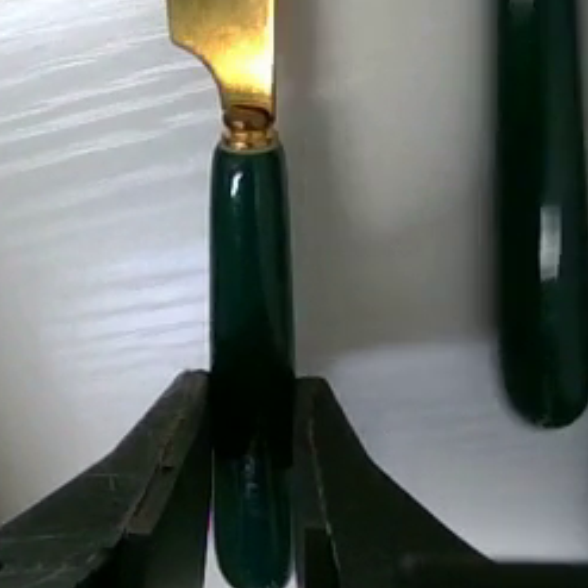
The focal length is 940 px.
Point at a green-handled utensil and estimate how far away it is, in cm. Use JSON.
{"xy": [546, 294], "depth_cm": 13.2}
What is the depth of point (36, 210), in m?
0.153
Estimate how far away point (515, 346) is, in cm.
13.8
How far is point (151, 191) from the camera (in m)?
0.147
